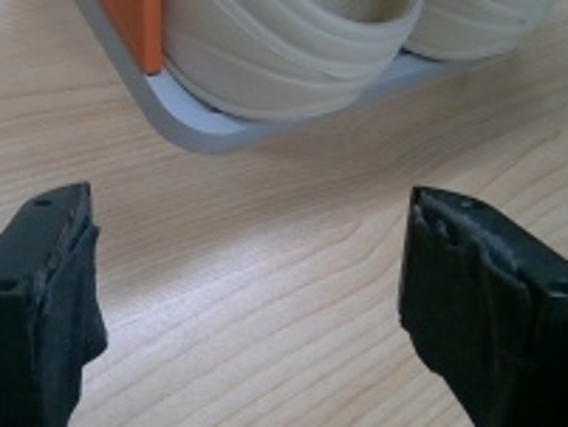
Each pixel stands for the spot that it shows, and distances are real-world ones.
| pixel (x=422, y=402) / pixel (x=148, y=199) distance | 5 inches |
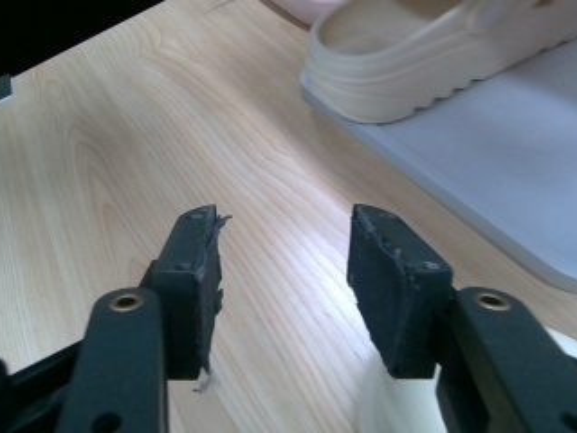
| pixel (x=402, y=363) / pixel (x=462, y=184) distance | 7 inches |
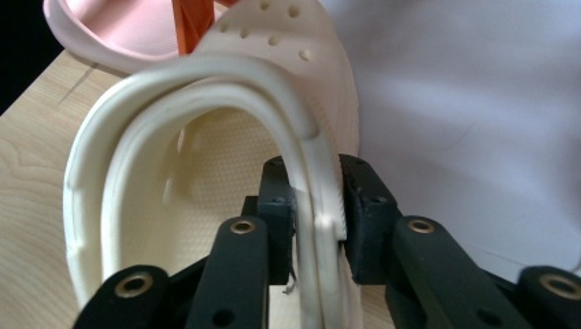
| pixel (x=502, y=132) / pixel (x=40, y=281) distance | 12 inches |
